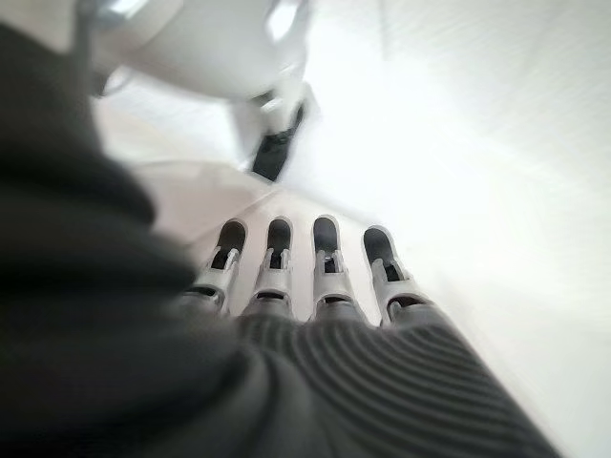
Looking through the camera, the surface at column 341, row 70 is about 543 millimetres away.
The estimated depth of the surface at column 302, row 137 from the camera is 581 millimetres.
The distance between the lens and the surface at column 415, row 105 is 537 millimetres.
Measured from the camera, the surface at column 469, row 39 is 500 millimetres away.
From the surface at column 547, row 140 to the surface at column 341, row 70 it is 402 millimetres.
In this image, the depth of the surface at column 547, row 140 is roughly 514 millimetres.
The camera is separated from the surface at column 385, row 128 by 553 millimetres.
